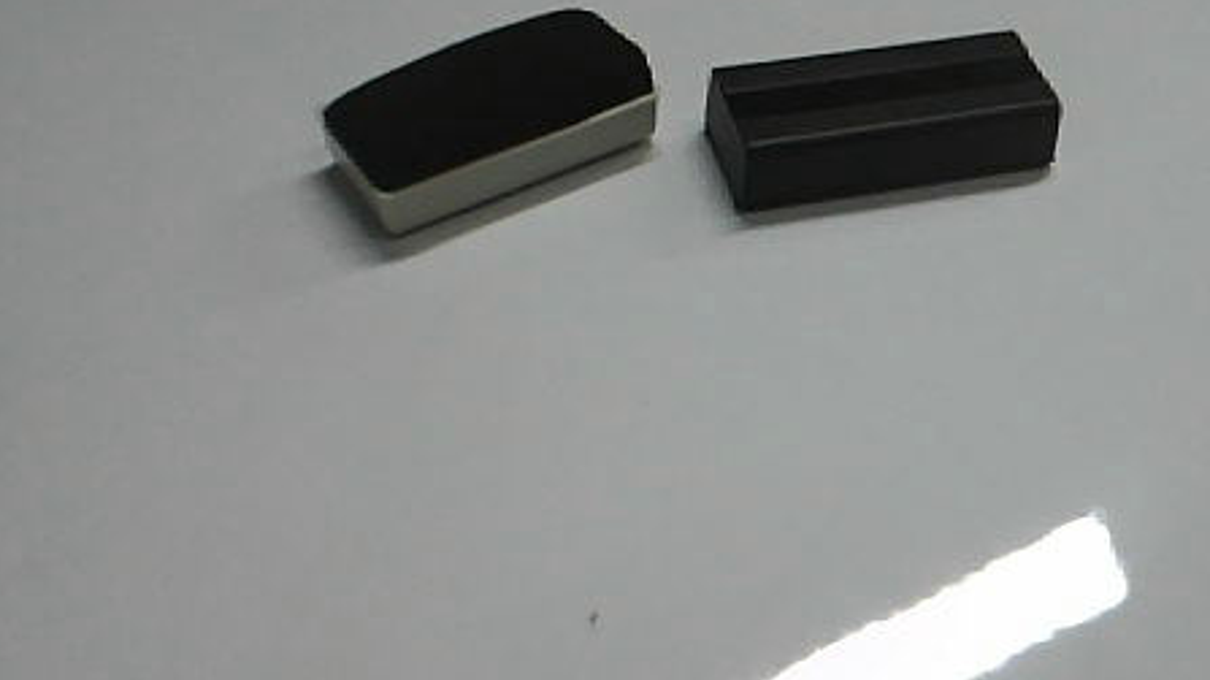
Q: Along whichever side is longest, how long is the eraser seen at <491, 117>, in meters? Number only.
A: 0.117
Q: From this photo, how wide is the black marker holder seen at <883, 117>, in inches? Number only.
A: 2.1
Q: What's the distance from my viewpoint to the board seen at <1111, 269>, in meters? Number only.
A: 0.478
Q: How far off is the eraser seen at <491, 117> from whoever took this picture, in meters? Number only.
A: 0.474
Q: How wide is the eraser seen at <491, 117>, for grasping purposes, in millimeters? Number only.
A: 59
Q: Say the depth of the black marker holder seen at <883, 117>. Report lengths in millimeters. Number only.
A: 481
